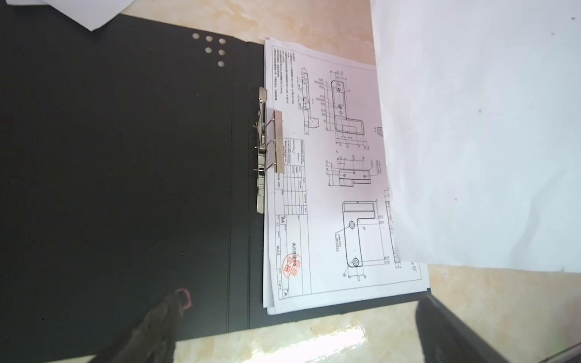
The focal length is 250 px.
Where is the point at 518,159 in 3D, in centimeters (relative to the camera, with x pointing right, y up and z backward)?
(14.0, 1.3, -14.6)

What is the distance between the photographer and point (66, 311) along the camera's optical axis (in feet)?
0.675

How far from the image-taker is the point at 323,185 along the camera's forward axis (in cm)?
30.2

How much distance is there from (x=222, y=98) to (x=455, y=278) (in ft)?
1.249

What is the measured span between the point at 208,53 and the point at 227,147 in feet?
0.376

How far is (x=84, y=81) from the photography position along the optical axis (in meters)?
0.243

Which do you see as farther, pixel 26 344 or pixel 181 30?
pixel 181 30

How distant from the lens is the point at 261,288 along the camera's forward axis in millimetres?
256

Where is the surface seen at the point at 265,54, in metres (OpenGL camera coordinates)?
(-0.033, 0.157, -0.317)

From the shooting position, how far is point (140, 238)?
0.231 metres

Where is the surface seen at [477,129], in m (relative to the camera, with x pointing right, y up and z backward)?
(0.123, 0.032, -0.156)

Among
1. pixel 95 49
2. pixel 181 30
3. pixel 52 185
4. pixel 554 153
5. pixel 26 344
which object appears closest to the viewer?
pixel 554 153

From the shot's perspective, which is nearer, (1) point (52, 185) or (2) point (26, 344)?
(2) point (26, 344)

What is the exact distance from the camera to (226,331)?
0.781 ft

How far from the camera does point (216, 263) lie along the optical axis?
24.7 centimetres

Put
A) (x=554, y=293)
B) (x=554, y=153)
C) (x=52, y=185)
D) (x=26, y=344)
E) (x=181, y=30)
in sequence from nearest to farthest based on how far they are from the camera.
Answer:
1. (x=554, y=153)
2. (x=26, y=344)
3. (x=52, y=185)
4. (x=181, y=30)
5. (x=554, y=293)

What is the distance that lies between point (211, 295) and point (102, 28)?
0.926 ft

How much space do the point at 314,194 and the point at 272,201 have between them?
0.052 m

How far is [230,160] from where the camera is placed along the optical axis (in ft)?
0.891

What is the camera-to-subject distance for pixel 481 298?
34.6 cm

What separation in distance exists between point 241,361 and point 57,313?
15.4cm

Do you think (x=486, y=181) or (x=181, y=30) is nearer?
(x=486, y=181)

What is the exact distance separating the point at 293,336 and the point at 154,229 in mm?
168
